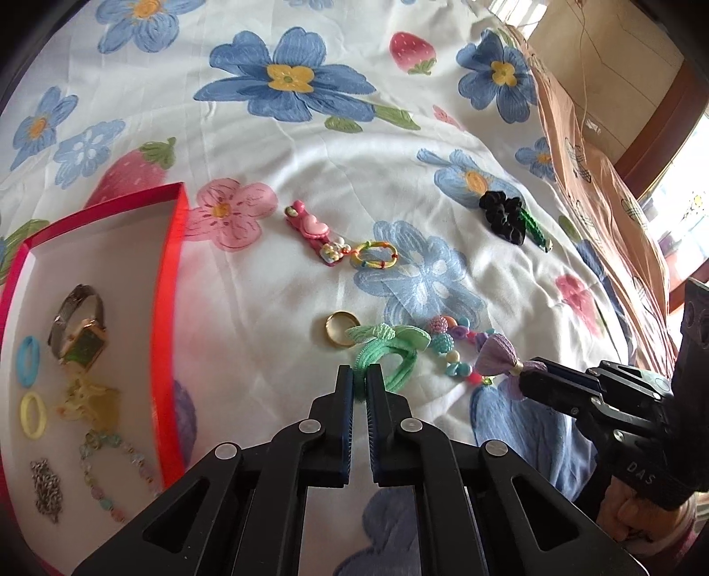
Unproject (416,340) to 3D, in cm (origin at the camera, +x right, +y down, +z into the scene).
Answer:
(3.1, 2.0, 14.6)

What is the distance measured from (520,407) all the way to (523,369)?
0.166 feet

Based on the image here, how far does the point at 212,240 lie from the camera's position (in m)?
0.173

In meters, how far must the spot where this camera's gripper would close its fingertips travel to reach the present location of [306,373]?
0.034

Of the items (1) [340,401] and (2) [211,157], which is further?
(2) [211,157]

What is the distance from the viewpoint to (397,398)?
0.319ft

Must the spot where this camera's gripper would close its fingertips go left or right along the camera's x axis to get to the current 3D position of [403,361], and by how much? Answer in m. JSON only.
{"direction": "right", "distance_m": 0.025}

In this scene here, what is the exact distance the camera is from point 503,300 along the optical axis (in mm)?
220

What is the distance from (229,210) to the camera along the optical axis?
0.188 m

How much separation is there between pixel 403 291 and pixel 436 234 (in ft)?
0.255

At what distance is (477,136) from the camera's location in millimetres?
497

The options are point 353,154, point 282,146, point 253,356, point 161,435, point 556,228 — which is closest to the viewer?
point 161,435

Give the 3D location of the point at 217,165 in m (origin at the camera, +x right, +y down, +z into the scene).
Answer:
(-0.129, -0.126, 0.201)

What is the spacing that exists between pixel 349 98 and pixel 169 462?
1.542 feet

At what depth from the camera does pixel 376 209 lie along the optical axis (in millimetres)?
226

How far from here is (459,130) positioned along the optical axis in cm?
43.4

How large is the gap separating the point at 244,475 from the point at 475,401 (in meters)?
0.146

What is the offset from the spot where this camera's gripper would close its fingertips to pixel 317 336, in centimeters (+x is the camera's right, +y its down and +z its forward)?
(-2.4, -1.5, 2.9)

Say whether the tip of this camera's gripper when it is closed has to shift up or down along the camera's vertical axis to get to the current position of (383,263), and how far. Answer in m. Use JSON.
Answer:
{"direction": "up", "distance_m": 0.063}

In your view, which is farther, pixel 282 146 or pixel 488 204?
pixel 488 204

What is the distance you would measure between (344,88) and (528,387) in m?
0.467

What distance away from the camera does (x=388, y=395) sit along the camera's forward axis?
0.099 m

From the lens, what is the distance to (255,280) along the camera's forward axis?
0.549ft

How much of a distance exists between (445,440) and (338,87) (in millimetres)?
476

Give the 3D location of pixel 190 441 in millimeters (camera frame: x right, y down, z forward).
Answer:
(-86, 70, 107)

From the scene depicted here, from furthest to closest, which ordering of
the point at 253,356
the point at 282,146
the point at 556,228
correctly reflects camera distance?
the point at 556,228, the point at 282,146, the point at 253,356

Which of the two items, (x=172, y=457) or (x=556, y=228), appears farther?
(x=556, y=228)
